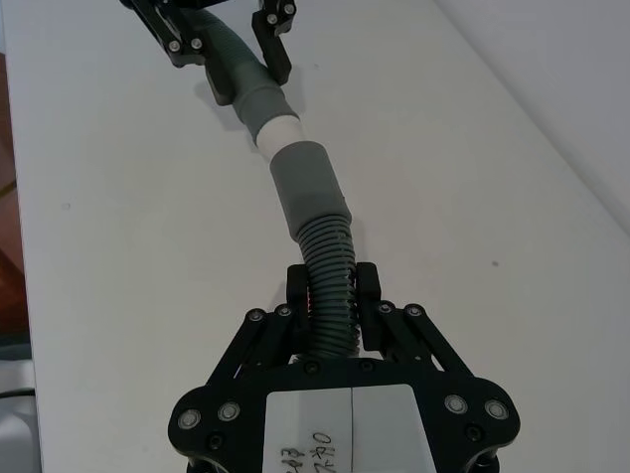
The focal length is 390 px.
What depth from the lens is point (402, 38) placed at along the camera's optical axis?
1.301 feet

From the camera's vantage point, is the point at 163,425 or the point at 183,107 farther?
the point at 183,107

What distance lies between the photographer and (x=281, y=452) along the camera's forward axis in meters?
0.098

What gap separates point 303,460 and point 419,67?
14.70 inches

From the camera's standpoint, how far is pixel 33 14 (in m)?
0.346

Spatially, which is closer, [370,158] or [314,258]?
[314,258]

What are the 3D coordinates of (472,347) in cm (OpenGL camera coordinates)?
(10.3, -7.3, -25.4)

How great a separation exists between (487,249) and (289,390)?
22.6 cm

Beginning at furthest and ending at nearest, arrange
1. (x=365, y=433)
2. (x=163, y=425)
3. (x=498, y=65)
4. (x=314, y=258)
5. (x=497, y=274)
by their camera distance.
1. (x=498, y=65)
2. (x=497, y=274)
3. (x=163, y=425)
4. (x=314, y=258)
5. (x=365, y=433)

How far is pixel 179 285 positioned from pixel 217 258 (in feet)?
0.096

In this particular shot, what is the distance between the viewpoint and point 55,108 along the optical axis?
301 millimetres

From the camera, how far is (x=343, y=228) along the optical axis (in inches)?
6.55

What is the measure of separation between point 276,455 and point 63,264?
21.3 cm

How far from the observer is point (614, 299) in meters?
0.284

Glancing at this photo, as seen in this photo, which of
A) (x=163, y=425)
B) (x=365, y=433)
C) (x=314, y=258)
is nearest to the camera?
(x=365, y=433)

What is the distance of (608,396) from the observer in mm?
249

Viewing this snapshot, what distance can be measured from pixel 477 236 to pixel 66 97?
339 millimetres

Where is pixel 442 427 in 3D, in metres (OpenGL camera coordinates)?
(0.034, -0.051, -0.102)

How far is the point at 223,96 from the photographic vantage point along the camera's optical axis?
191 millimetres

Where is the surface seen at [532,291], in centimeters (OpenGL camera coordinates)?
(15.6, -4.0, -27.8)

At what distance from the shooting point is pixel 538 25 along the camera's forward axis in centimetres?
37.0

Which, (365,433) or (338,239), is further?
(338,239)

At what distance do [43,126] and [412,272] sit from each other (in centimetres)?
29.5
